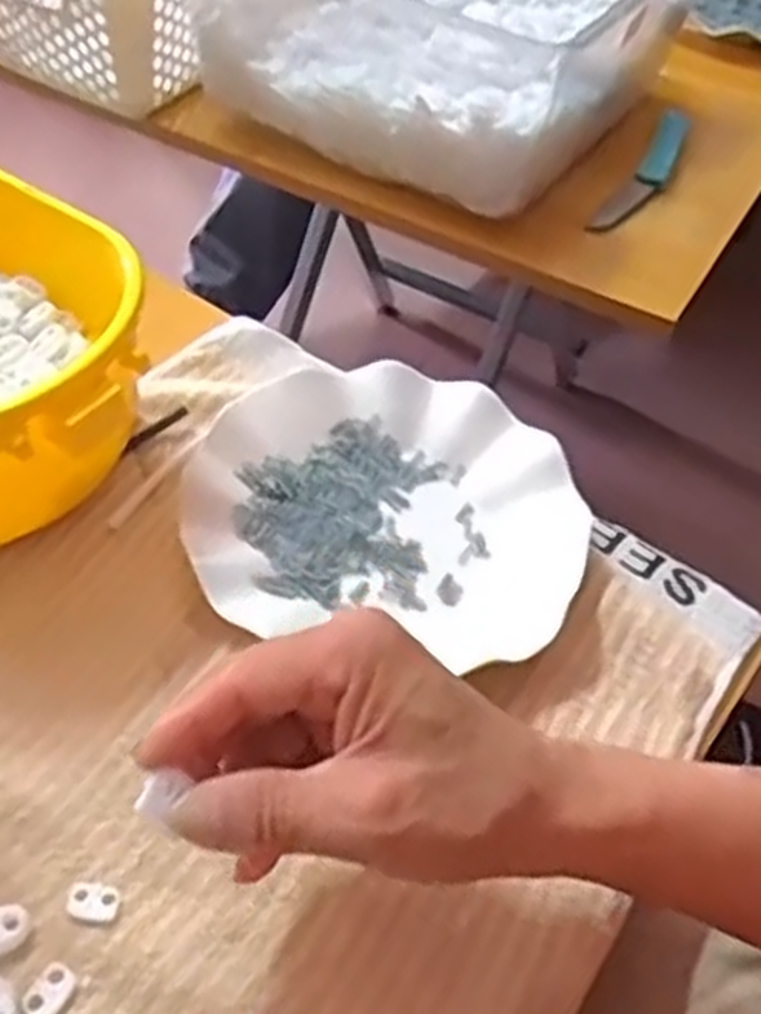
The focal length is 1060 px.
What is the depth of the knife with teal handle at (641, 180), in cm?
75.2
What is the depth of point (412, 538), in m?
0.494
